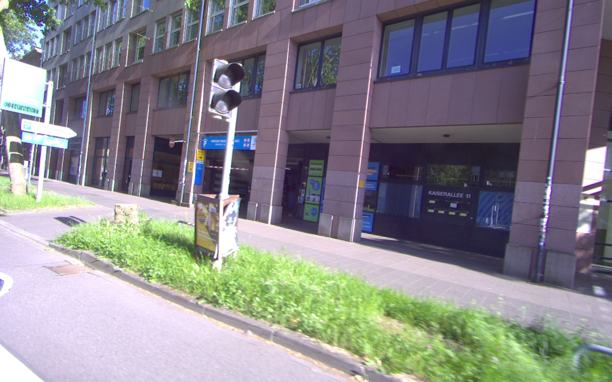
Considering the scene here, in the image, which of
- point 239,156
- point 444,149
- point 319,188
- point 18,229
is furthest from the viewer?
point 239,156

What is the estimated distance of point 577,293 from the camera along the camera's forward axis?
6.68 metres

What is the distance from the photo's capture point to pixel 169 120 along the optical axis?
1851 cm

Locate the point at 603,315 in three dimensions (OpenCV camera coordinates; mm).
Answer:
(4972, 1881, 5280)

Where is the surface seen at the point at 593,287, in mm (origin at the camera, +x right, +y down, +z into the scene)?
(6768, 2000, 7448)

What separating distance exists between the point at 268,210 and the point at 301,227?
1523 millimetres

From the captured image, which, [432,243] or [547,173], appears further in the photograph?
[432,243]

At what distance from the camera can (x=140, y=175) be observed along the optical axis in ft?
63.6

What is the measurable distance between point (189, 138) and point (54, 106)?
78.6 feet

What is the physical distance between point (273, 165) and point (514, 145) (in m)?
8.50

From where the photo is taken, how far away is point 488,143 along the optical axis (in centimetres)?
1074

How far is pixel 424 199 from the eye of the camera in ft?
39.2

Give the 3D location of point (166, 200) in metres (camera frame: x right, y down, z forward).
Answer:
(-8.76, 0.05, 19.50)

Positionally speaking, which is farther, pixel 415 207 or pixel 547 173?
pixel 415 207

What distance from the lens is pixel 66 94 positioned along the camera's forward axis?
28827 mm

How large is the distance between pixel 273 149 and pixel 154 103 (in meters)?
11.3

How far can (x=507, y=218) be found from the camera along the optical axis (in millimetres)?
10352

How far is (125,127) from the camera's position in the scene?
21.9m

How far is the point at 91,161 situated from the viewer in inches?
997

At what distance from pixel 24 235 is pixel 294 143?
11084 millimetres

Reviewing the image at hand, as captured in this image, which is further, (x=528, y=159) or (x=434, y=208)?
(x=434, y=208)

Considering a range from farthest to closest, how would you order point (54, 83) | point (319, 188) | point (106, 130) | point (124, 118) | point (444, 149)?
point (54, 83)
point (106, 130)
point (124, 118)
point (319, 188)
point (444, 149)

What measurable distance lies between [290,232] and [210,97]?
7.23m
